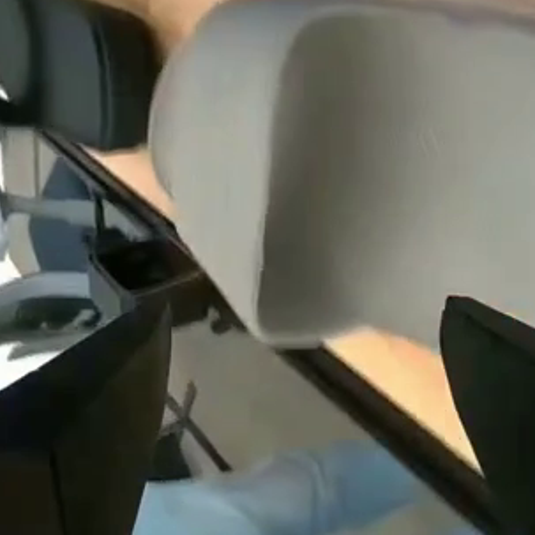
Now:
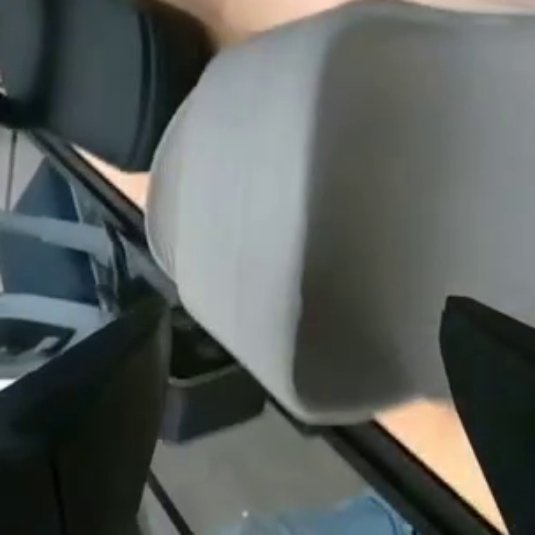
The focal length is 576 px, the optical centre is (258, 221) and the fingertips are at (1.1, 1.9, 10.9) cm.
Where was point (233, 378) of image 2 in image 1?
[184, 286]
